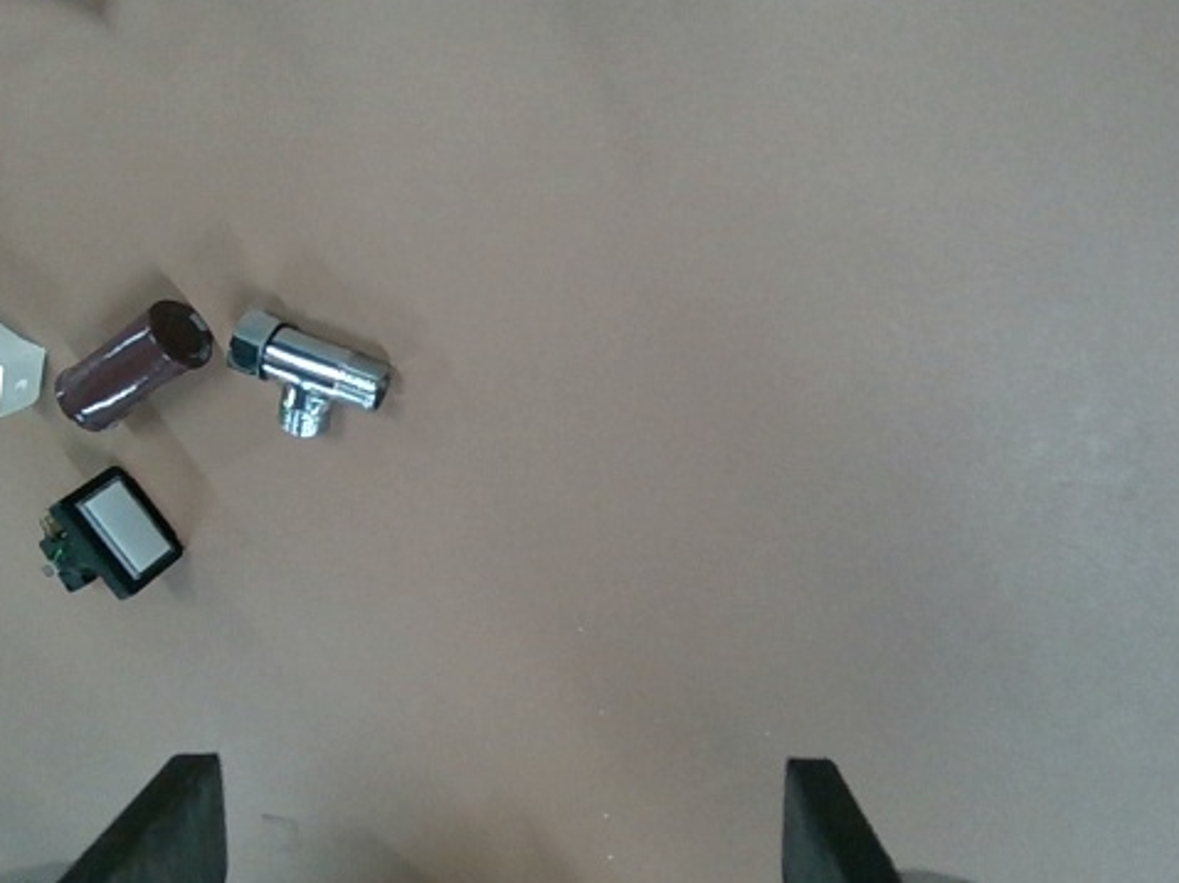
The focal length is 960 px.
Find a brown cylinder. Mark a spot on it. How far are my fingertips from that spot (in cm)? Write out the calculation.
Where the fingertips would meet: pixel (502, 810), depth: about 16.4 cm
Brown cylinder: pixel (168, 341), depth: about 36.1 cm
Ahead = object depth - fingertip depth = 36.1 - 16.4 = 19.7 cm
Right of the fingertips: about -13.9 cm
Down from the fingertips: about -10.3 cm
Straight-line distance = sqrt(ahead^2 + right^2 + down^2) = sqrt(19.7^2 + (-13.9)^2 + (-10.3)^2) = 26.2 cm
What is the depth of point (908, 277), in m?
0.307
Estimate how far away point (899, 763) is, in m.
0.386
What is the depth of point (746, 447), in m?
0.346
